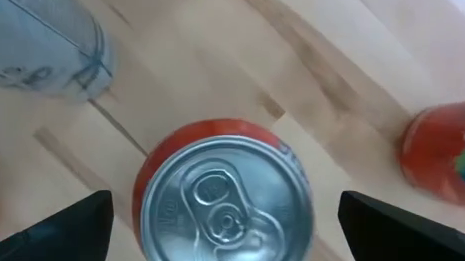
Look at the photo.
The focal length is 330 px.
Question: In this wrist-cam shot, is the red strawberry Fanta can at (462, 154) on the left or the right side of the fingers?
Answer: right

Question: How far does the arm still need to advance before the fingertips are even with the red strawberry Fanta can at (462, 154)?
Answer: 59 millimeters

